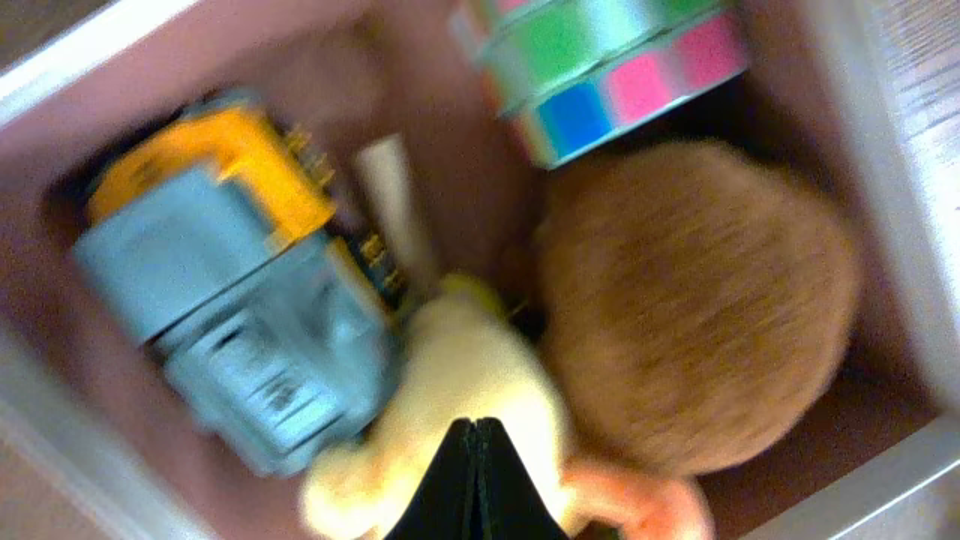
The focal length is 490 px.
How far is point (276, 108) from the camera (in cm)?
16.9
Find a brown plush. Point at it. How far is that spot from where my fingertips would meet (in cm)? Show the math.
Where the fingertips would meet: pixel (477, 443), depth ~ 9.5 cm
Brown plush: pixel (701, 270), depth ~ 11.8 cm
Forward = object depth - fingertip depth = 11.8 - 9.5 = 2.3 cm
Right of the fingertips ~ 5.4 cm
Down from the fingertips ~ -3.4 cm
Straight-line distance = sqrt(forward**2 + right**2 + down**2) = sqrt(2.3**2 + 5.4**2 + (-3.4)**2) = 6.8 cm
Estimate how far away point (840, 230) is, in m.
0.126
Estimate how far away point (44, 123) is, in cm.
9.9
